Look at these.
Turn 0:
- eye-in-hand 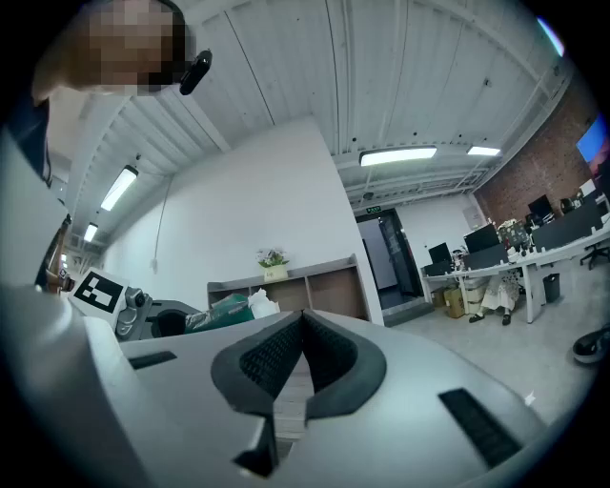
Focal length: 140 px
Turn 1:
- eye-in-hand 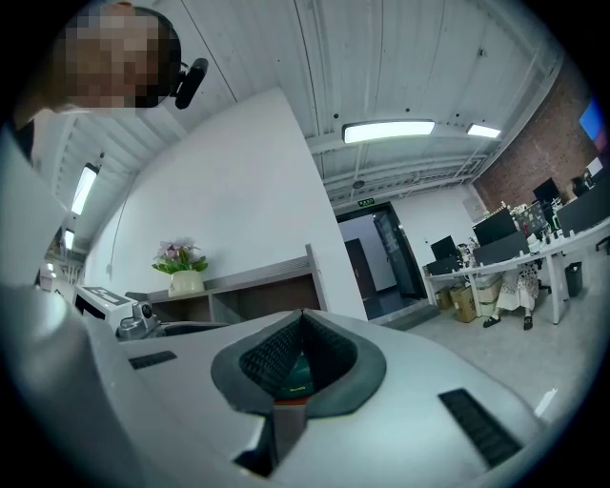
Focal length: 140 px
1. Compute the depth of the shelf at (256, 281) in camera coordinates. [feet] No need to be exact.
1
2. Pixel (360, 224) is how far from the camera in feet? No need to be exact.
12
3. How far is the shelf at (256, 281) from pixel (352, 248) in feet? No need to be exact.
12
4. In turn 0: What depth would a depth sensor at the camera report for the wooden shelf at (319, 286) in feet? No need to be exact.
3
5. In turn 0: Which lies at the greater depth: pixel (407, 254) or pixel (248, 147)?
pixel (407, 254)
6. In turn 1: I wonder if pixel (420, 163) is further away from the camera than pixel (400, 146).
Yep.
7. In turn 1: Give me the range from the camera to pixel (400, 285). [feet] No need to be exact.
10
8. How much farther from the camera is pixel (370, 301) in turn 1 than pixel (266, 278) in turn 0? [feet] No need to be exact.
8
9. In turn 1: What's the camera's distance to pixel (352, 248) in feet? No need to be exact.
12
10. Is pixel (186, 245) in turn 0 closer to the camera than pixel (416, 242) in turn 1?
Yep.
